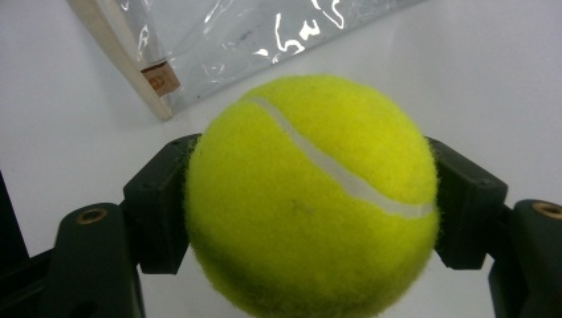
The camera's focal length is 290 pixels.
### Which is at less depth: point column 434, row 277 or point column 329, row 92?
point column 329, row 92

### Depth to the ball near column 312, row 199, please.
0.062 metres

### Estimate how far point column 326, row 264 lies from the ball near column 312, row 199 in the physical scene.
0.014 metres

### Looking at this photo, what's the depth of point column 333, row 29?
0.232 metres

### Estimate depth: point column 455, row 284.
0.204 metres

